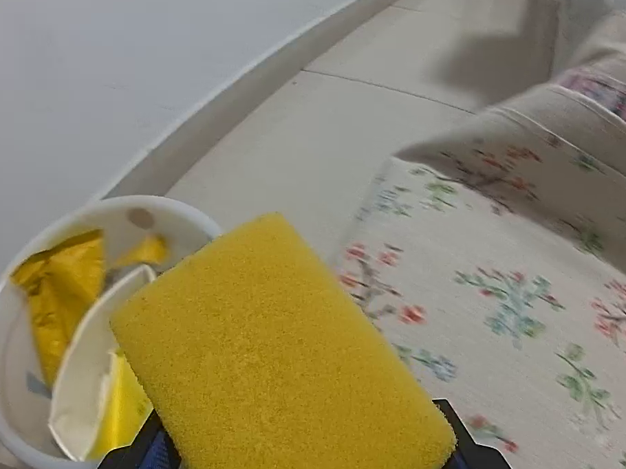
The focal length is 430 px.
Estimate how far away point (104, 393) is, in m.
0.245
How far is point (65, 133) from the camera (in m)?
0.501
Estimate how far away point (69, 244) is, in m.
0.267
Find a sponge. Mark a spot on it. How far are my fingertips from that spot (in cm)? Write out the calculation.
Where the fingertips would meet: at (306, 415), depth ≈ 12.9 cm
Sponge: at (301, 428), depth ≈ 9.1 cm
Forward = object depth - fingertip depth = 9.1 - 12.9 = -3.8 cm
Right of the fingertips ≈ -0.1 cm
Down from the fingertips ≈ -0.8 cm
Total distance = sqrt(forward^2 + right^2 + down^2) = sqrt((-3.8)^2 + (-0.1)^2 + (-0.8)^2) = 3.9 cm
